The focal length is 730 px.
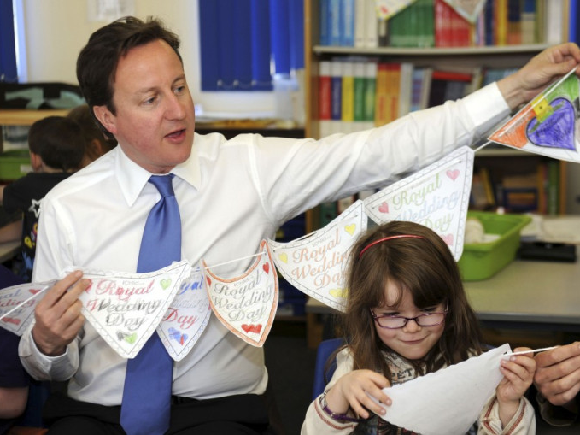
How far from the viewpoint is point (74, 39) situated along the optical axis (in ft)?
13.9

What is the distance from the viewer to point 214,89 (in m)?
4.11

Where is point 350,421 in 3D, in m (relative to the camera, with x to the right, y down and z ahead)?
(0.12, 0.39, 1.41)

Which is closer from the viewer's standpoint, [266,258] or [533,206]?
[266,258]

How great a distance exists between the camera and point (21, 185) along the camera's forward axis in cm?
272

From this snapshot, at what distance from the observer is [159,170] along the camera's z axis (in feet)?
5.69

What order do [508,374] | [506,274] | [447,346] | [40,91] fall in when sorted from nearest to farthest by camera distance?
[508,374] < [447,346] < [506,274] < [40,91]

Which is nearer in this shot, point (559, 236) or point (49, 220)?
point (49, 220)

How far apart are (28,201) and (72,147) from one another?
10.6 inches

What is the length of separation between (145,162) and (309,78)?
2.00 meters

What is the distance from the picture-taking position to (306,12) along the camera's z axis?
11.4 feet

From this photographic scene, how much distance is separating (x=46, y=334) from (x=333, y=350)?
2.01 feet

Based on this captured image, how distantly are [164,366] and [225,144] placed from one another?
57 cm

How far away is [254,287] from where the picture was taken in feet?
5.36

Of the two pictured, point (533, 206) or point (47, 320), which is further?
point (533, 206)

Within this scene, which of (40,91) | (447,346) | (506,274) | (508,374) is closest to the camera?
(508,374)

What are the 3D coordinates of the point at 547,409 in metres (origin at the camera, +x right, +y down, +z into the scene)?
(0.49, 0.37, 1.41)

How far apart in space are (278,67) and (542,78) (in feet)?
8.39

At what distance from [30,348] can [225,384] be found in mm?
444

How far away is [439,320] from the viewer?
149cm

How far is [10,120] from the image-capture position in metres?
3.60

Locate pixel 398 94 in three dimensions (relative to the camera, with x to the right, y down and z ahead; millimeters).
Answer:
(554, -629, 3757)

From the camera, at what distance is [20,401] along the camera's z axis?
1697mm
